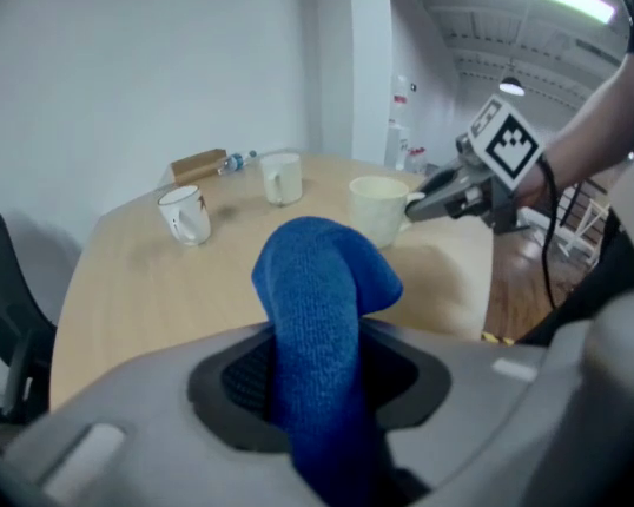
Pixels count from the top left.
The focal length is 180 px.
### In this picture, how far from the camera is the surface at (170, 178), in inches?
22.7 inches

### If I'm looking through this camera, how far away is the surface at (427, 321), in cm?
18.9 centimetres

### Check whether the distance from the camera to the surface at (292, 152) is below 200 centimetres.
Yep

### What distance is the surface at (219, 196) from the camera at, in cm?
44.9 centimetres

